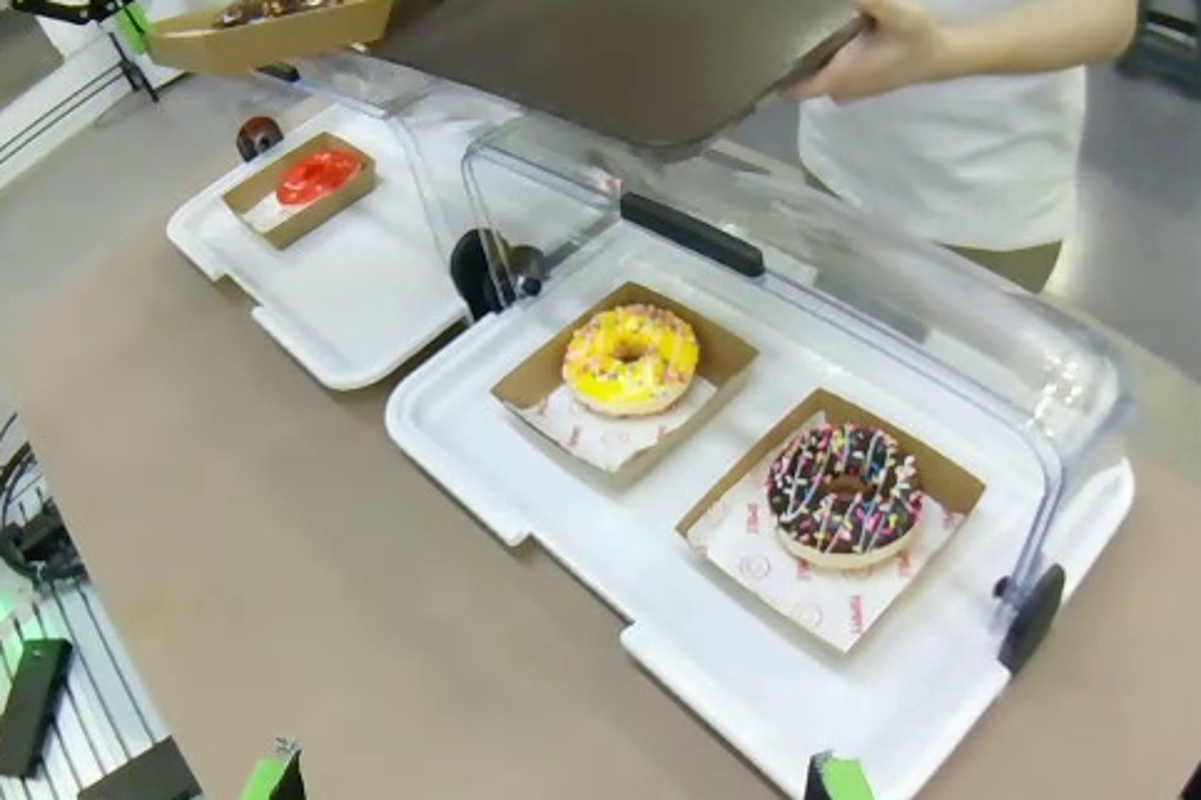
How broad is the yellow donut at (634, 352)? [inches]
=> Just about 3.5 in.
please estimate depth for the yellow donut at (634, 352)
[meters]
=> The yellow donut at (634, 352) sits about 0.623 m away.
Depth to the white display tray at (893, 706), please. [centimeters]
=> Looks like 44.7 cm.
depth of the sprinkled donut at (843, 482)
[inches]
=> Depth: 19.6 in.
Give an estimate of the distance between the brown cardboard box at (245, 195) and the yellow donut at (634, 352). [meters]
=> roughly 0.549 m
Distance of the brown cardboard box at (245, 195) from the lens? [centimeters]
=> About 93.7 cm.
